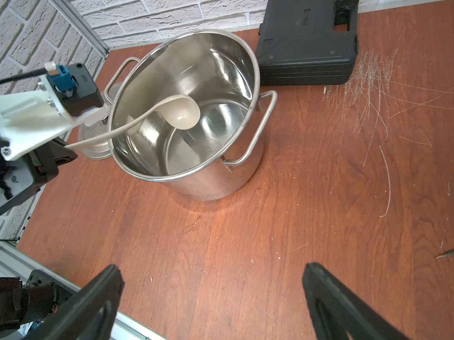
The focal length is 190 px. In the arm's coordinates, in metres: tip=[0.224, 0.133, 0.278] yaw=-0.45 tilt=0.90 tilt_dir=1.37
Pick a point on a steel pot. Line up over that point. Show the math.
Steel pot: at (216, 182)
Spot straight below the gripper: (263, 260)
Offset right in the picture ~ -0.055 m
Offset up in the picture ~ 0.108 m
Picture right, in the arm's axes = (cos(yaw), sin(yaw)) = (cos(-0.45), sin(-0.45)) = (0.900, -0.435)
Picture up, in the arm's axes = (-sin(yaw), cos(yaw)) = (0.435, 0.900)
Move = offset right * picture right + offset up * picture up = -0.055 * (0.900, -0.435) + 0.108 * (0.435, 0.900) = (-0.003, 0.121) m
New position = tip + move = (0.224, 0.133) + (-0.003, 0.121) = (0.221, 0.254) m
Length of the move = sqrt((-0.003)**2 + 0.121**2) = 0.121 m
Lined up before moving (within 0.02 m)? 0.121 >= 0.02, so no
